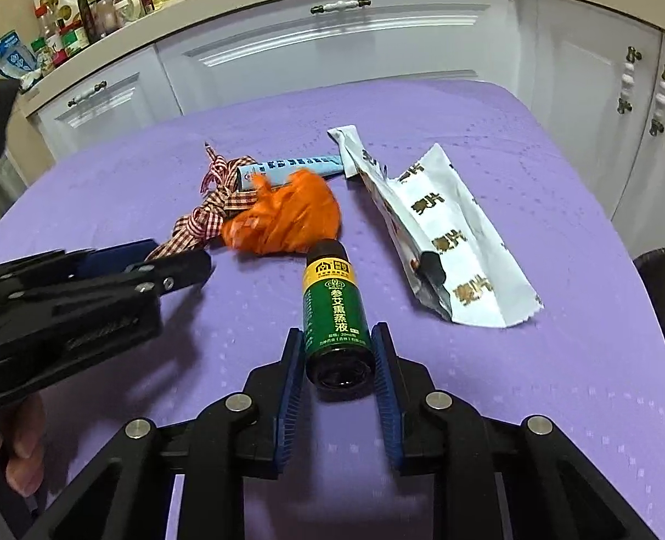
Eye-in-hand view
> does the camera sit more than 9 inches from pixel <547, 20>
yep
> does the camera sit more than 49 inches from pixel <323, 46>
nope
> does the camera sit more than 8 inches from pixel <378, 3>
yep
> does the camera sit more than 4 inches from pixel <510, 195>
yep
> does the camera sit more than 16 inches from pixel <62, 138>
yep
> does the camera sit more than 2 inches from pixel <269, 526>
yep
